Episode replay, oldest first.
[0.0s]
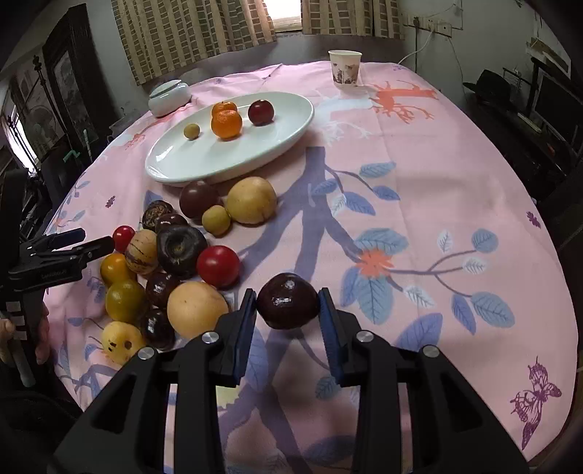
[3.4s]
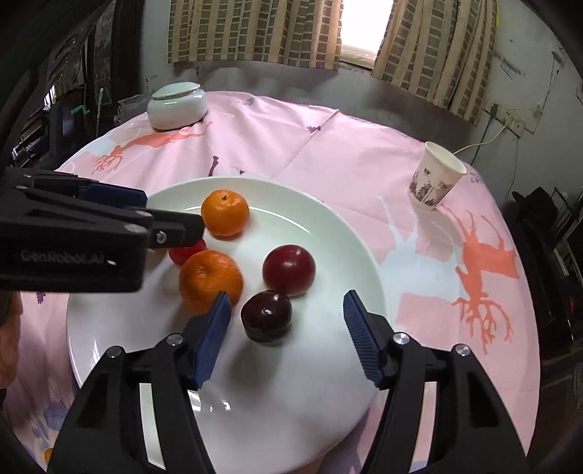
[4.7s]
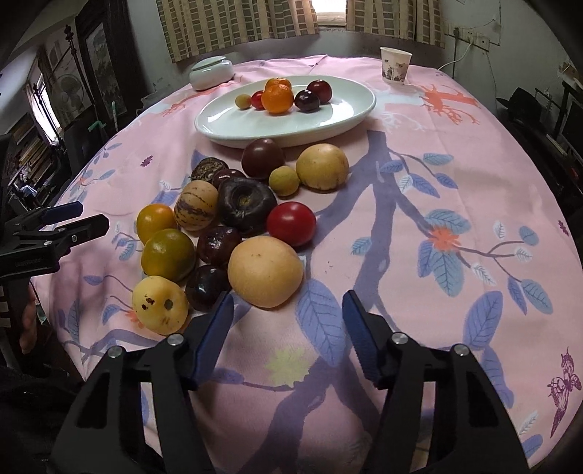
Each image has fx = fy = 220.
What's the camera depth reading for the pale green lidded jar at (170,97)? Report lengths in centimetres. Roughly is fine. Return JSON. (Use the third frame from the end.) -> {"answer_cm": 48}
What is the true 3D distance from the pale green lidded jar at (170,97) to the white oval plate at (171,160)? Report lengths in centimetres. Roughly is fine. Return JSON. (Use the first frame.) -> {"answer_cm": 37}
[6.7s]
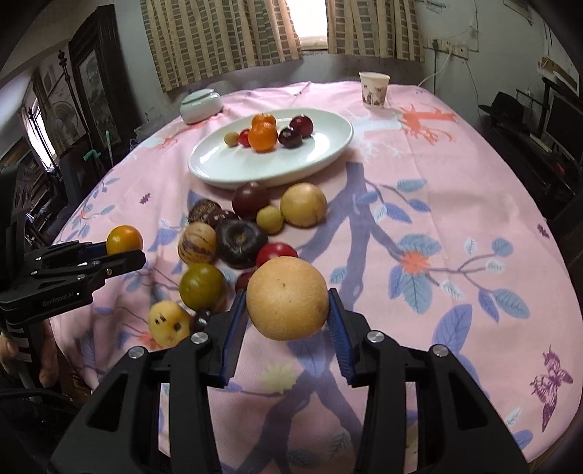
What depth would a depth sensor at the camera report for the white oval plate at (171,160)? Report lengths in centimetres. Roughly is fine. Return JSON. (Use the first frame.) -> {"answer_cm": 30}
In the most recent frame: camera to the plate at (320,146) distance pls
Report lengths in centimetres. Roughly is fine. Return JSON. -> {"answer_cm": 31}
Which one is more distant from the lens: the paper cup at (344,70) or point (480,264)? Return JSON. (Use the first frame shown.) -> {"answer": "paper cup at (344,70)"}
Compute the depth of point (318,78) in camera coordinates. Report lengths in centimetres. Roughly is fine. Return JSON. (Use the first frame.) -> {"answer_cm": 45}
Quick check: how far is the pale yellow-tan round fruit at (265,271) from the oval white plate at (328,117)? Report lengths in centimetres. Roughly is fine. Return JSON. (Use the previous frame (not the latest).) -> {"answer_cm": 24}
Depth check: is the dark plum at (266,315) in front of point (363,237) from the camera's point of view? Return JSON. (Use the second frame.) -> {"answer": true}
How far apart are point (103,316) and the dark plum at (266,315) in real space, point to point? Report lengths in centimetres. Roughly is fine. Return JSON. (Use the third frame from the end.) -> {"answer_cm": 14}
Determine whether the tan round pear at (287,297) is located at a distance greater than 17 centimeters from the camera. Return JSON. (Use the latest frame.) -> {"answer": false}
